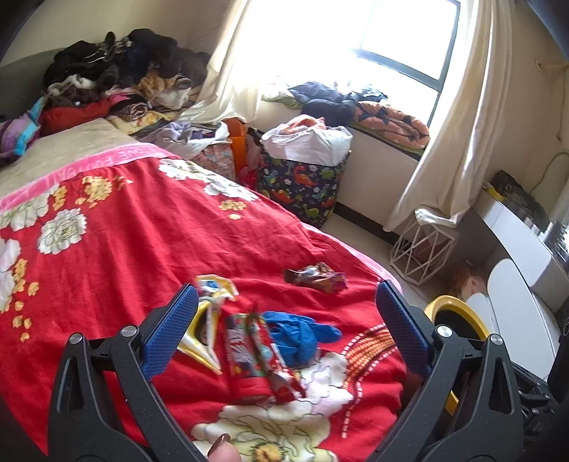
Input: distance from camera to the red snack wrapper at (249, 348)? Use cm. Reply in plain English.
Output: From the viewpoint of this photo, the red snack wrapper at (249, 348) is 17.5 centimetres away.
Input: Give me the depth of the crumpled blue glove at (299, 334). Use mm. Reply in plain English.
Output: Measured from the camera, the crumpled blue glove at (299, 334) is 207 millimetres away.
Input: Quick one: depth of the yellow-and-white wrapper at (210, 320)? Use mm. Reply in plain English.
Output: Looking through the camera, the yellow-and-white wrapper at (210, 320) is about 193 millimetres away.
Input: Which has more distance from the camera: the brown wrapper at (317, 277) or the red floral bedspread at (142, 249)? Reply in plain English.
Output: Of the red floral bedspread at (142, 249) and the brown wrapper at (317, 277), the one with the larger depth is the brown wrapper.
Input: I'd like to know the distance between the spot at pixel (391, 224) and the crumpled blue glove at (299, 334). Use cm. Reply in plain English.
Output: distance from the spot at pixel (391, 224) to the crumpled blue glove at (299, 334) is roughly 130.2 centimetres
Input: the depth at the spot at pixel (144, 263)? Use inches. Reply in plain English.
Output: From the lens, the spot at pixel (144, 263) is about 8.8 inches away.
